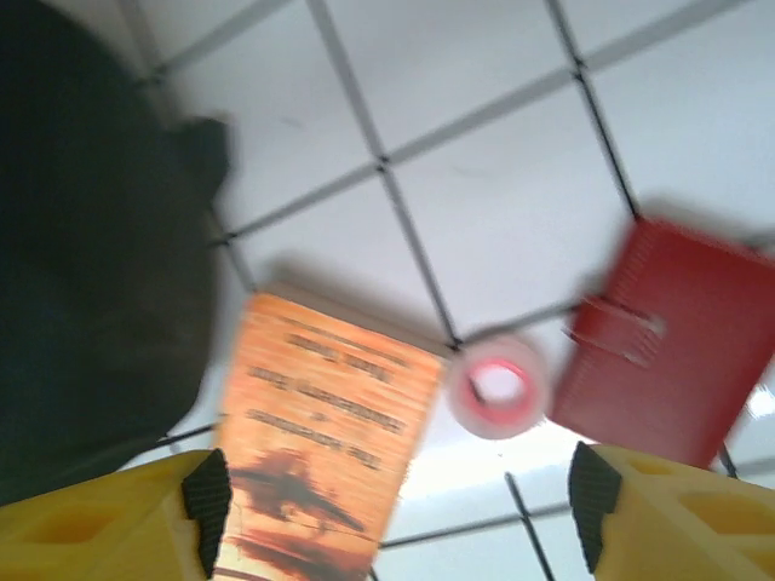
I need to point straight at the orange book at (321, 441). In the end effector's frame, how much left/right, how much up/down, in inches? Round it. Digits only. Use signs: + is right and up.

-1, -4

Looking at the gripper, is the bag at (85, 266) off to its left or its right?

left

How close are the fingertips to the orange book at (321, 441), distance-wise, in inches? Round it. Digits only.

7

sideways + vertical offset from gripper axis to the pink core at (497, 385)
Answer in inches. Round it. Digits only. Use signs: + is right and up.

+2, -3

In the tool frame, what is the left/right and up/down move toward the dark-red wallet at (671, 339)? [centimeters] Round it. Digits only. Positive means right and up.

+12, -4

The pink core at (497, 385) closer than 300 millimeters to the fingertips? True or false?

true

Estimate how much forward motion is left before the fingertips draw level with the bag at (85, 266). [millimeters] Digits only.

110

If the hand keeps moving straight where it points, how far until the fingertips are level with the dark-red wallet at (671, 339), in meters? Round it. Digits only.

0.11

